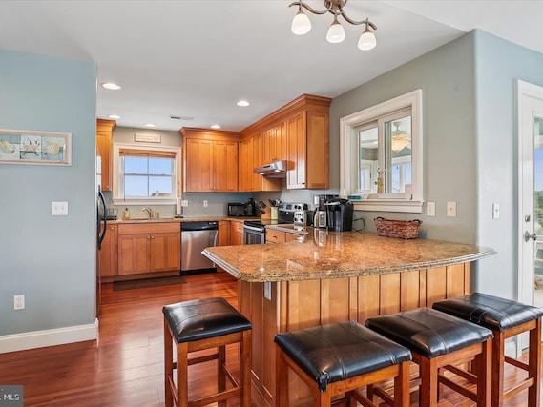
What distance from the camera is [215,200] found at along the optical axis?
5.72m

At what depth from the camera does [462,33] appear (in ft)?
7.29

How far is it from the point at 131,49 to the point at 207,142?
2.91 meters

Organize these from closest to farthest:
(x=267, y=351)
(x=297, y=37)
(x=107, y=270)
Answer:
(x=267, y=351) → (x=297, y=37) → (x=107, y=270)

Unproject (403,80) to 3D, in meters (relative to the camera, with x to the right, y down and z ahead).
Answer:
(1.17, -1.10, 2.70)

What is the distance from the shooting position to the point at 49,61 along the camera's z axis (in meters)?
2.52

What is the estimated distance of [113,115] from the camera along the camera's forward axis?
14.3ft

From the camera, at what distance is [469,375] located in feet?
5.67

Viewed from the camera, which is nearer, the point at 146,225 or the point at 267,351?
the point at 267,351

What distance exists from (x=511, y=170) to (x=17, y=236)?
3.99 m

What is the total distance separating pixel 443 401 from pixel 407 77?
2.45m

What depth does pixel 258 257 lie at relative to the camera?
1601 millimetres

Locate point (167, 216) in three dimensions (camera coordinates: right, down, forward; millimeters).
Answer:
(-1886, 242, 5357)

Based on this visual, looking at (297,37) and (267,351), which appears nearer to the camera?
(267,351)

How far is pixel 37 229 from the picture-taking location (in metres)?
2.49

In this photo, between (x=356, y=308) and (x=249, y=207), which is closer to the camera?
(x=356, y=308)

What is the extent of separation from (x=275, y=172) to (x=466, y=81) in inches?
105

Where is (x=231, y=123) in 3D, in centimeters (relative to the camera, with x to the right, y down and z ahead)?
(-66, -131, 487)

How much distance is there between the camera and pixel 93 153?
2.67 m

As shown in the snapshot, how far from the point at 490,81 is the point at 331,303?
201 cm

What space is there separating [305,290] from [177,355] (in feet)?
2.32

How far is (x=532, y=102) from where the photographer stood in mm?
2510

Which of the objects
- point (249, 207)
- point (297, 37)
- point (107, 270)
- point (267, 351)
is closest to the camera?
point (267, 351)
